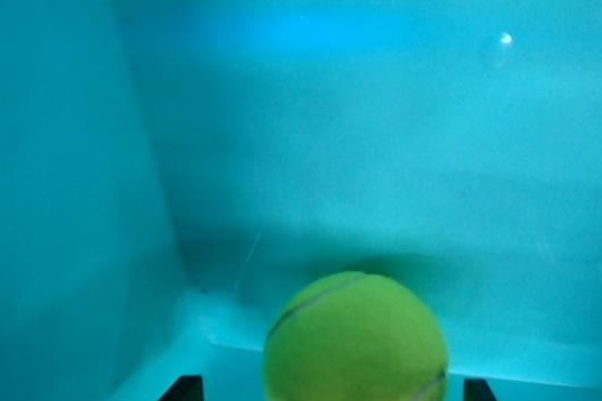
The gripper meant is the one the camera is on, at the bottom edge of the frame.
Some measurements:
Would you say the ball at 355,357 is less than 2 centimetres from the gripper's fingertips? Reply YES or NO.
NO

